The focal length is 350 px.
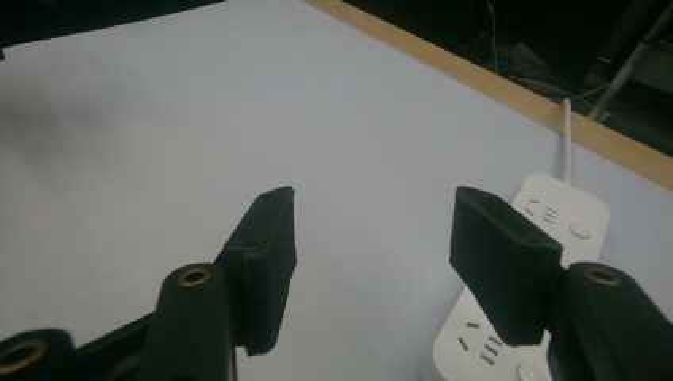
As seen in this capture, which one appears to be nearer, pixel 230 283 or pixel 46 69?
pixel 230 283

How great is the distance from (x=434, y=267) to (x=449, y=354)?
82 millimetres

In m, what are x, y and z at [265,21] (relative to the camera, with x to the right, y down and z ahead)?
(-0.112, -0.271, 0.551)

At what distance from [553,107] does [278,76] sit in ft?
1.189

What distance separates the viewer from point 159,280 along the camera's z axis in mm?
245

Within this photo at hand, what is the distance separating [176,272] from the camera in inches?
2.59

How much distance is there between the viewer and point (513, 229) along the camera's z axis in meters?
0.076

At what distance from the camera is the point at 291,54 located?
0.480 meters

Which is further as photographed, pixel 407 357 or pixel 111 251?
pixel 111 251

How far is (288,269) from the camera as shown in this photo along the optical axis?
3.42 inches

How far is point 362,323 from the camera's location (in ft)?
0.762

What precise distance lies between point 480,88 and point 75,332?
49.5 centimetres

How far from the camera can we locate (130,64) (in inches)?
17.32

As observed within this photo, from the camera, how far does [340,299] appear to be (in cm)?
24.3

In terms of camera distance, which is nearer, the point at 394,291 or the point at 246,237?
the point at 246,237

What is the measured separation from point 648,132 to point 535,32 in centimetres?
66.3

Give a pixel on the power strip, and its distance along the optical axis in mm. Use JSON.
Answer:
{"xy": [565, 219], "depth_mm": 262}

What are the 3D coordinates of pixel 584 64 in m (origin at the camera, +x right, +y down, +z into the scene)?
(0.926, -0.468, 1.273)
